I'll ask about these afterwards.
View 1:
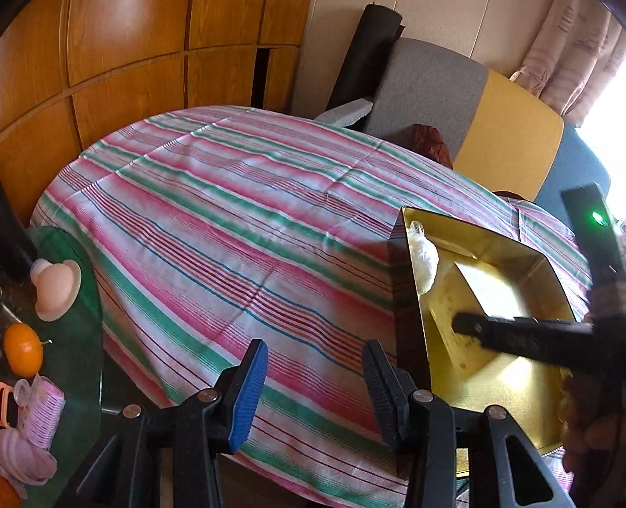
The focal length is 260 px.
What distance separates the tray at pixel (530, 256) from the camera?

302 millimeters

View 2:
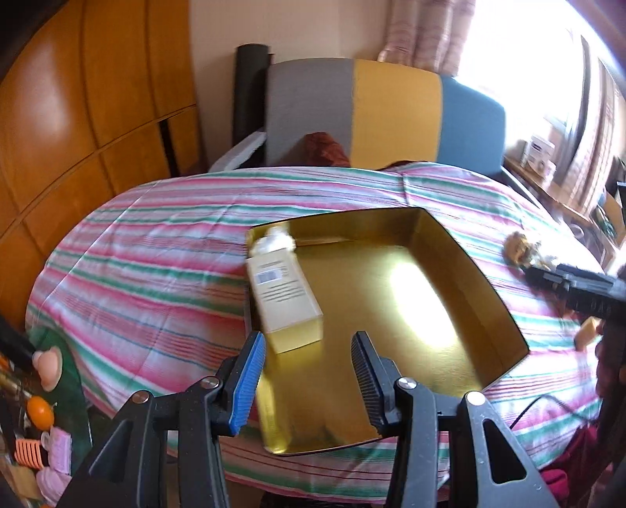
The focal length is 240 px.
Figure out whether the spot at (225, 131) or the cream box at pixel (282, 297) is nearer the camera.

the cream box at pixel (282, 297)

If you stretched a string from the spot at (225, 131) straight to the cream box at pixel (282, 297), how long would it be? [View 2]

1348 millimeters

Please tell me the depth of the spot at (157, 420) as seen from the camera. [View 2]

57 millimeters

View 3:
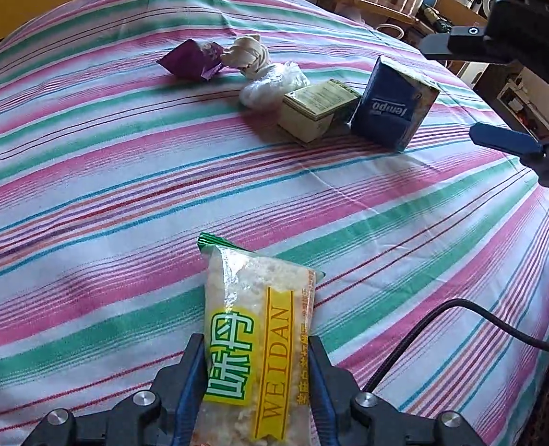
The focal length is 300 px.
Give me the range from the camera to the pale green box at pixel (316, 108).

196 millimeters

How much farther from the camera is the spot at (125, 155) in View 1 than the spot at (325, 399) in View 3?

307 millimeters

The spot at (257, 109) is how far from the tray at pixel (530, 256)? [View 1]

658 millimeters

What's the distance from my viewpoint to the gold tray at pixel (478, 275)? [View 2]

248 millimeters

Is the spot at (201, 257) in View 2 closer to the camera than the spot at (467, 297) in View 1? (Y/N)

N

